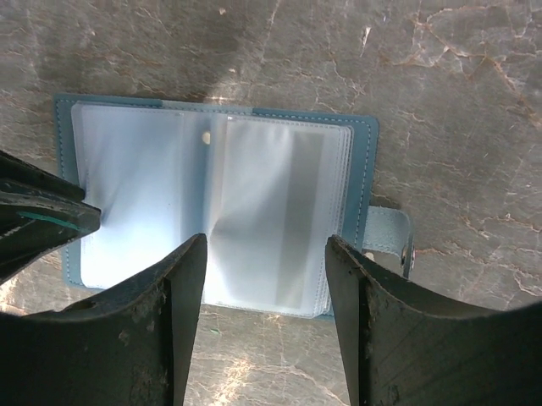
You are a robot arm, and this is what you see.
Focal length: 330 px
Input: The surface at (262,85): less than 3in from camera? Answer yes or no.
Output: No.
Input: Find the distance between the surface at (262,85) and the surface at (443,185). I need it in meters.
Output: 0.097m.
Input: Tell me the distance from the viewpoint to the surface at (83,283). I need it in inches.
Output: 7.3in.
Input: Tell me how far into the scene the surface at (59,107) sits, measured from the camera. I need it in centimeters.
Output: 16.7cm.
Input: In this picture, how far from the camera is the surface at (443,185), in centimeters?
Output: 15.5cm.
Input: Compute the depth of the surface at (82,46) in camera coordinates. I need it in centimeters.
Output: 15.9cm.
